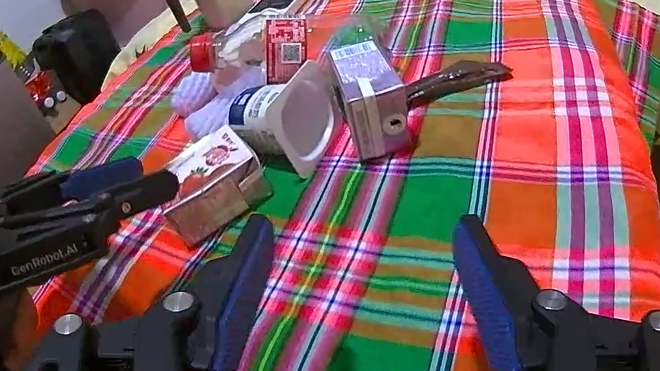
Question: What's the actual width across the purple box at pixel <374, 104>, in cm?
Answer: 3.9 cm

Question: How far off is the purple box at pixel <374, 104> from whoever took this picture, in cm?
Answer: 23.3 cm

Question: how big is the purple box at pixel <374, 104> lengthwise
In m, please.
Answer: 0.080 m

